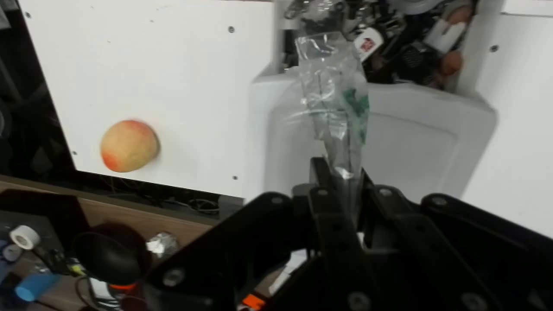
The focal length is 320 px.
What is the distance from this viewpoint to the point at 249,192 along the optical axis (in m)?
0.288

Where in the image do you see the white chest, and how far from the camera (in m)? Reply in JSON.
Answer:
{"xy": [414, 149], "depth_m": 0.236}

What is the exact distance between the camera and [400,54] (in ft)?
0.801

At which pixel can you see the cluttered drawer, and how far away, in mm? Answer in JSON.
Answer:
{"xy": [473, 56], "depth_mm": 348}

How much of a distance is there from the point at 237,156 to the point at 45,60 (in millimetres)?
317

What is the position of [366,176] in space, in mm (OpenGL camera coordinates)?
(41, -9, -146)

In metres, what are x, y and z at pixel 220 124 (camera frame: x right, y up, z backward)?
(-0.082, 0.047, -0.459)

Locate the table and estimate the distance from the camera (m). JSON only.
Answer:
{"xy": [185, 73], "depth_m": 0.430}

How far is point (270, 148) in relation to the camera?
26.2 cm

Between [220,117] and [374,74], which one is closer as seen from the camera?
[374,74]

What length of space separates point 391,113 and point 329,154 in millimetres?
98

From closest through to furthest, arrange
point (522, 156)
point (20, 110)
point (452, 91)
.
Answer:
point (452, 91), point (522, 156), point (20, 110)

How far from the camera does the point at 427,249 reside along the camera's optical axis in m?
0.087

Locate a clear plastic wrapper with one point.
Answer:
(332, 101)

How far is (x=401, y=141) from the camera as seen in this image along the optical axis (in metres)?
0.235

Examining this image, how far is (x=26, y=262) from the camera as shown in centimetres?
87.7

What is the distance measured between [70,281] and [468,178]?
104.5 cm

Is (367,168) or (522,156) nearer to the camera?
(367,168)

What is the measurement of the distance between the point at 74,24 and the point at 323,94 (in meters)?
0.433

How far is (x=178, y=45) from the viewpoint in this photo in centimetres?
41.3

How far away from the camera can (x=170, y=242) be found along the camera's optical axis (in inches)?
27.98

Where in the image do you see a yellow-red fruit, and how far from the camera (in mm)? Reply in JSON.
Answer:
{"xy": [129, 146], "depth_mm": 442}
